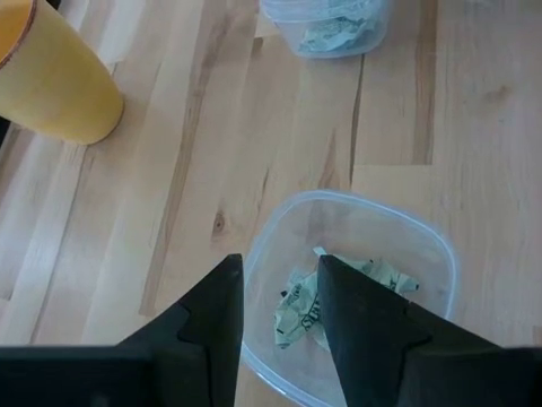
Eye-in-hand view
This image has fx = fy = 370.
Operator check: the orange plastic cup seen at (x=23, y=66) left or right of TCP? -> left
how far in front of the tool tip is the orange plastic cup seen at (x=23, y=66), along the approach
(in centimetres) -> 15.0cm
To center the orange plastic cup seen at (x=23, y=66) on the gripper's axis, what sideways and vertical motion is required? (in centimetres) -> 15.4cm to the left; 6.1cm up
